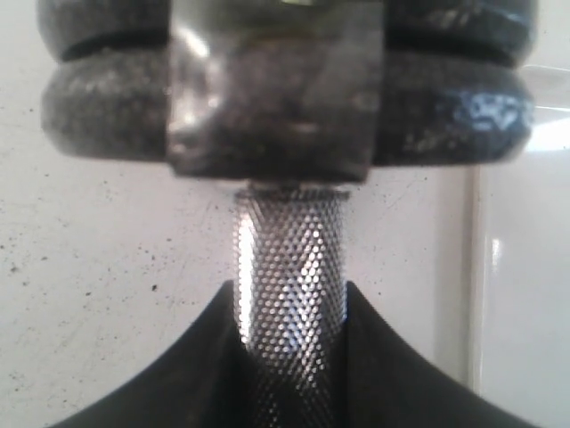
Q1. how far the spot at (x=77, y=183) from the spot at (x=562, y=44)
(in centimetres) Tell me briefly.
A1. Straight line: 26.4cm.

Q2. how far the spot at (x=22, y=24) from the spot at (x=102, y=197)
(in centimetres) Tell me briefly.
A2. Straight line: 4.9cm.

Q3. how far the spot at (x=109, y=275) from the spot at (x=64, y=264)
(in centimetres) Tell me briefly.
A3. Straight line: 1.3cm.

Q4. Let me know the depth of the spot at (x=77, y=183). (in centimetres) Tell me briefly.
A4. Roughly 12.4cm from the viewpoint.

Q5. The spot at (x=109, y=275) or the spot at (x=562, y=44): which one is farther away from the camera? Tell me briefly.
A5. Farther: the spot at (x=562, y=44)

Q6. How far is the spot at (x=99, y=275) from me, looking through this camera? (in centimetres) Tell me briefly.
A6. Approximately 12.8cm.

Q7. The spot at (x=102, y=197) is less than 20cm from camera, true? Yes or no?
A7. Yes.

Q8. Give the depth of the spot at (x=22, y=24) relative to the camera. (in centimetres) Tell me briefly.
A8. I'd say 11.5cm.

